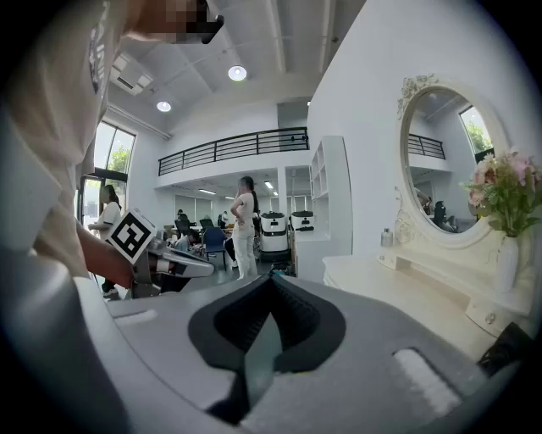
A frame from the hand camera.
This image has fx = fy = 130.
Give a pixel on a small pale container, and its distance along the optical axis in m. (385, 238), 0.5 meters
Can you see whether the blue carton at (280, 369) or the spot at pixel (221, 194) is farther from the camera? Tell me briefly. I can't find the blue carton in this picture.
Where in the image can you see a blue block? I don't see any blue block in this image.
